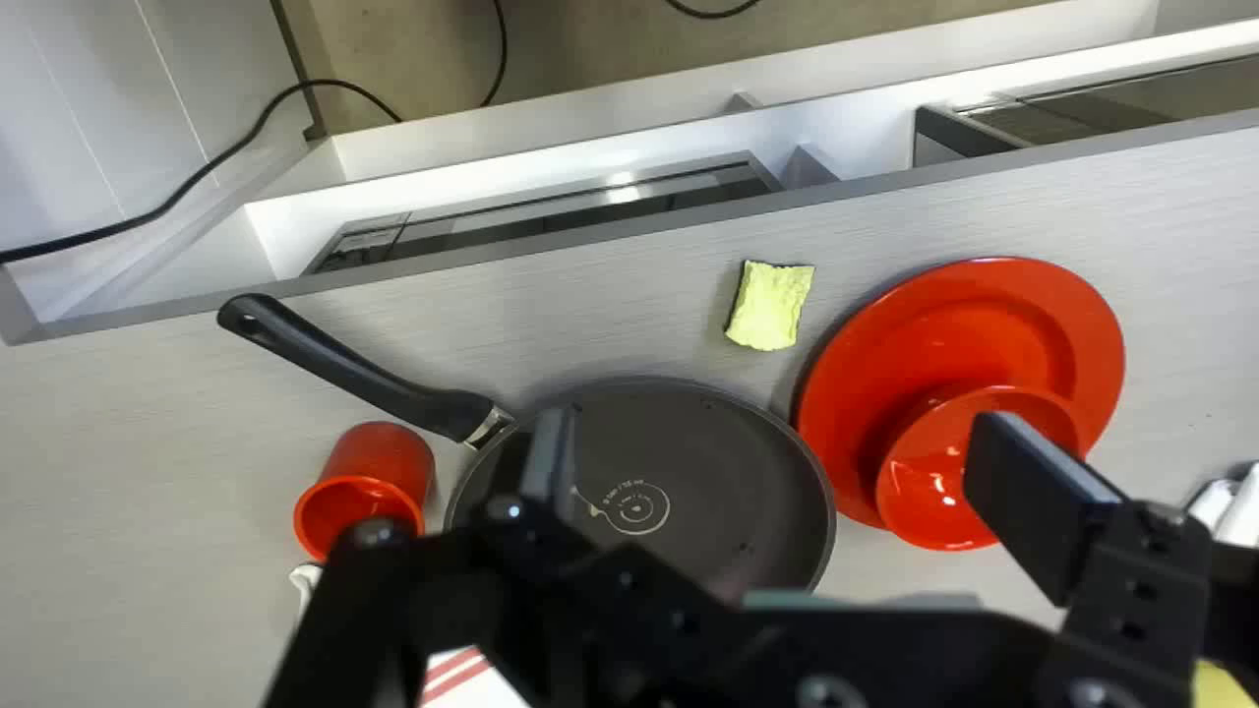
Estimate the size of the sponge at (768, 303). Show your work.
Actual span ≈ 6.3 cm
Edge pixels: (757, 348), (779, 266)
Span in pixels = √((779 − 757)² + (348 − 266)²) = 85 px
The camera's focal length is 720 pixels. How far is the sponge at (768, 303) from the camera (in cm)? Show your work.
Depth = focal length × actual span ÷ span in pixels = 720 × 6.3 ÷ 85 = 53.4 cm
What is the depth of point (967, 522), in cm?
57.3
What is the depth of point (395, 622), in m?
0.091
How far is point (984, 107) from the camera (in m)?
0.843
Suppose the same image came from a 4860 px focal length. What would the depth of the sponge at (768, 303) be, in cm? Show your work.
Depth = focal length × actual span ÷ span in pixels = 4860 × 6.3 ÷ 85 = 360.2 cm
